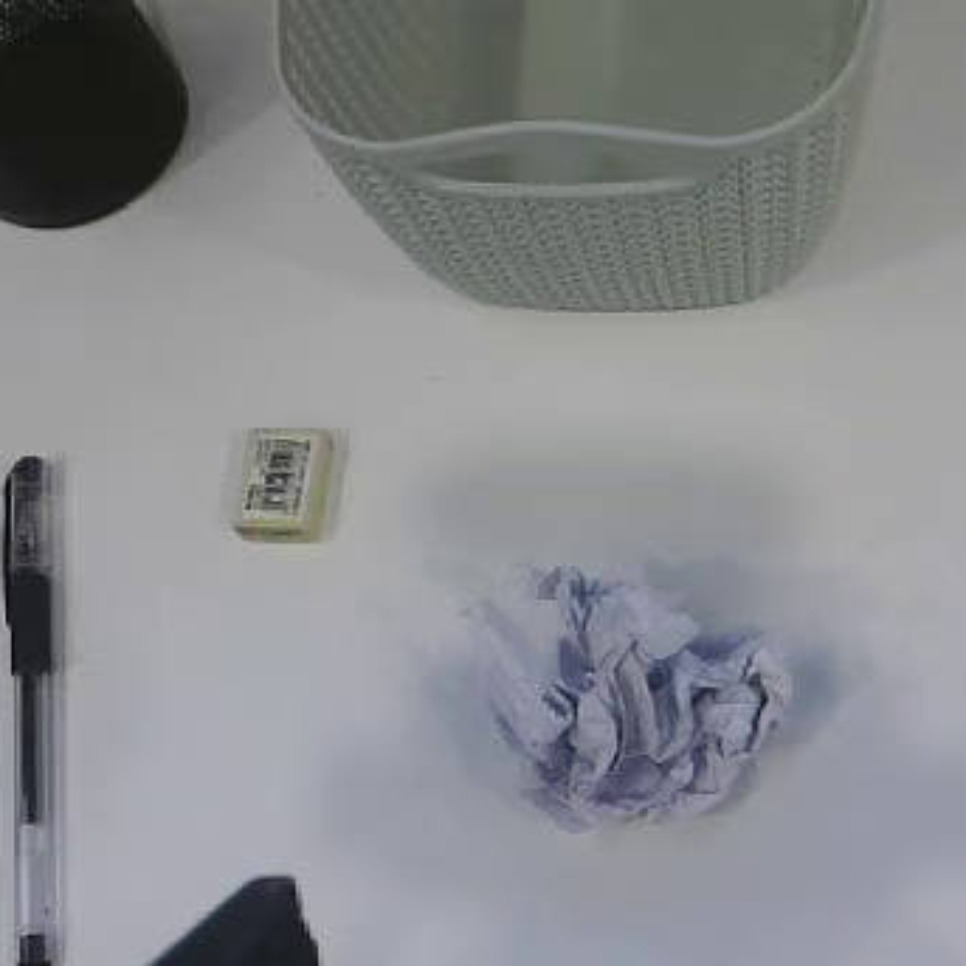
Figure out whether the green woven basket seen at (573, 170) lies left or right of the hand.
Left.
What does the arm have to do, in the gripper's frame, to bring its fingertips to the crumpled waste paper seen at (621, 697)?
Left: 6 mm; down: 78 mm; forward: 190 mm.
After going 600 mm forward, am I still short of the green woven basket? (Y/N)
N.
